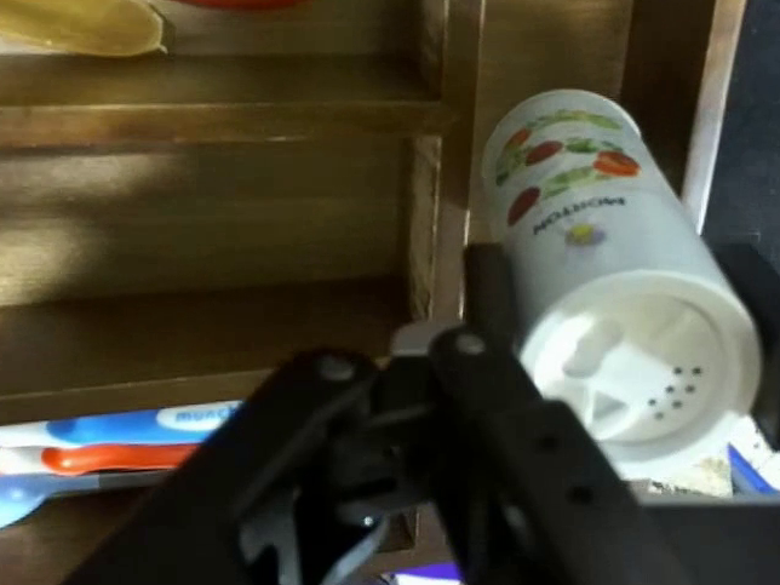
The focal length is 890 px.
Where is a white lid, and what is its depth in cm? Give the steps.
Pixel: (638, 348)
Edge pixels: (583, 287), (727, 438)
Apparent size = √((727 − 583)² + (438 − 287)²) = 209 px
True size ≈ 3.5 cm
Depth = focal length × true size / apparent size = 890 × 3.5 / 209 = 14.9 cm
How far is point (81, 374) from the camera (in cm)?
21.8
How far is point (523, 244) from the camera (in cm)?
15.9
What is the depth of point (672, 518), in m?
0.094
